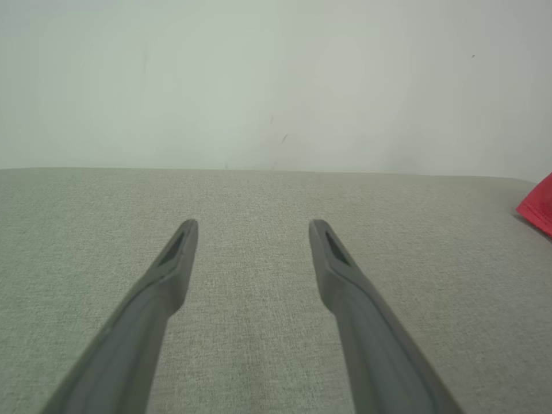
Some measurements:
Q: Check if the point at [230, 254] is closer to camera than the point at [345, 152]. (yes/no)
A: yes
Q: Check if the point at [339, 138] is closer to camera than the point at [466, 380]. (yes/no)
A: no
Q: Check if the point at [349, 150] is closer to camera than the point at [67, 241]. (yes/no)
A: no
